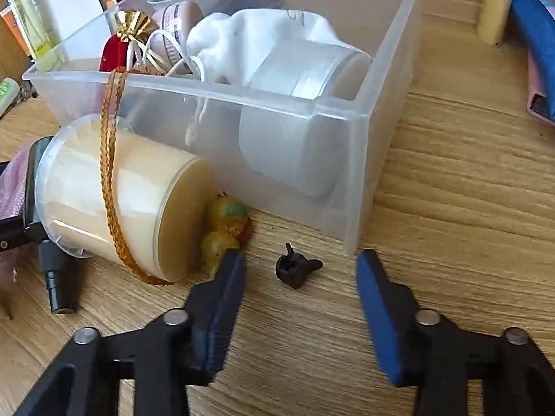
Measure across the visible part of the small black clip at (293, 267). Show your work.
Real span: about 1.4 cm
Edge pixels: (278, 259), (309, 276)
Apparent span = sqrt((309 - 278)^2 + (276 - 259)^2) = 35 px
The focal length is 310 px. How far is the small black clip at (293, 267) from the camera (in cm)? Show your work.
Distance = focal length * real span / apparent span = 310 * 1.4 / 35 = 12.4 cm
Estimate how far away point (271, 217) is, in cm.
14.8
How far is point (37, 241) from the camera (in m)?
0.117
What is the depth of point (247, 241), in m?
0.140
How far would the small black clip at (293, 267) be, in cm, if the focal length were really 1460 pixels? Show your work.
Distance = focal length * real span / apparent span = 1460 * 1.4 / 35 = 58.4 cm
